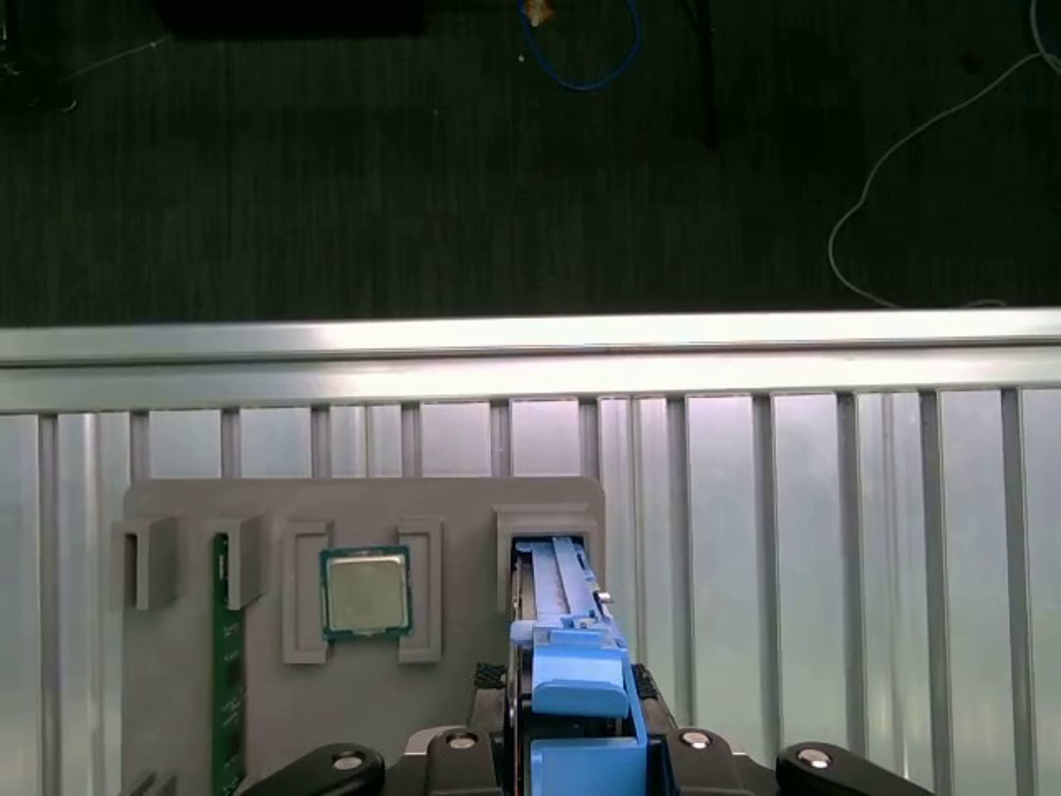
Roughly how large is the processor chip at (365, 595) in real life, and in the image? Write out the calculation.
Actual size ~ 3.6 cm
Opposite edges: (363, 547), (368, 635)
Size in pixels = sqrt((368 - 363)**2 + (635 - 547)**2) = 88 px
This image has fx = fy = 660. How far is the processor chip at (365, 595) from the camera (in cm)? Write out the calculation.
Distance = focal length * actual size / size in pixels = 660 * 3.6 / 88 = 27.0 cm
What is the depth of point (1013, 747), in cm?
29.9
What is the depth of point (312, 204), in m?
1.072
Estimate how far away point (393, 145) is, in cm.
108.4
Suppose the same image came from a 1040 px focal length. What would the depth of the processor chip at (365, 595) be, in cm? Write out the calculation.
Distance = focal length * actual size / size in pixels = 1040 * 3.6 / 88 = 42.5 cm
